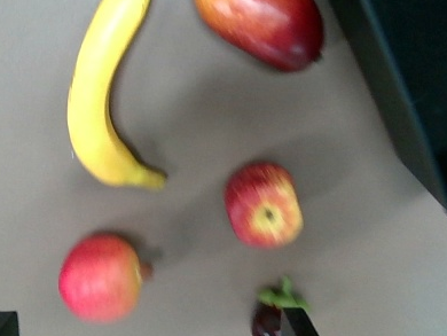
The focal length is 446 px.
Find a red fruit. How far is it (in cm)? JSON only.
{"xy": [102, 277], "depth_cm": 38.9}
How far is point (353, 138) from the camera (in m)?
0.416
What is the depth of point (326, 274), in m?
0.471
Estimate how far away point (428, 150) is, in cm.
32.1
